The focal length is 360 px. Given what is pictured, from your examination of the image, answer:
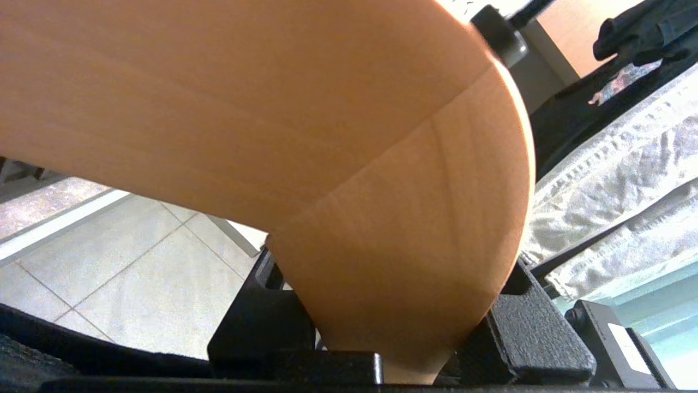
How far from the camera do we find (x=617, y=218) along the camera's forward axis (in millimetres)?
786

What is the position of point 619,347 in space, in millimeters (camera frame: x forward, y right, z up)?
(229, 171, -95)

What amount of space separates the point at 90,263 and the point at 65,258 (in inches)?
3.11

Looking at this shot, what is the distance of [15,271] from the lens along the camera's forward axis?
1.152 metres

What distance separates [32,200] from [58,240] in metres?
0.317

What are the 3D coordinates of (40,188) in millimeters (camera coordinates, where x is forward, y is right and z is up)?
(1103, -973, 31)

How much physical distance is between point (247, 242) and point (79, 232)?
0.708 m

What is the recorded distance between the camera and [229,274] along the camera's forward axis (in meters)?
1.823

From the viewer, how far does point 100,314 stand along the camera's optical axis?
128.1cm

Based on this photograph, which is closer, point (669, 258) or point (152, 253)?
point (669, 258)

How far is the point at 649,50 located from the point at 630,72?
0.574ft

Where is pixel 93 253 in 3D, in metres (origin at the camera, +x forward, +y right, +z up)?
(1.395, -1.022, -0.215)

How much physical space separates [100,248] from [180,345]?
507 mm

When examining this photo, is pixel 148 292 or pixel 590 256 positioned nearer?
pixel 590 256

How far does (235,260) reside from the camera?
1.886 m

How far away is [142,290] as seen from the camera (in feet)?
4.725

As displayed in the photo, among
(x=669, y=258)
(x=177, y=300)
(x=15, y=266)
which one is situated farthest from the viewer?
(x=177, y=300)

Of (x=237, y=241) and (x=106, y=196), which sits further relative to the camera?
(x=237, y=241)

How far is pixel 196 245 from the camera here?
69.94 inches

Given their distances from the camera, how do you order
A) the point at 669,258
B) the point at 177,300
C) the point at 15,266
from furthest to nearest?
the point at 177,300 → the point at 15,266 → the point at 669,258

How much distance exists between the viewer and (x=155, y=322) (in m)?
1.393

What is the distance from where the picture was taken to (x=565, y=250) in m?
0.850

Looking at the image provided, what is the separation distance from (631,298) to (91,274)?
6.367ft
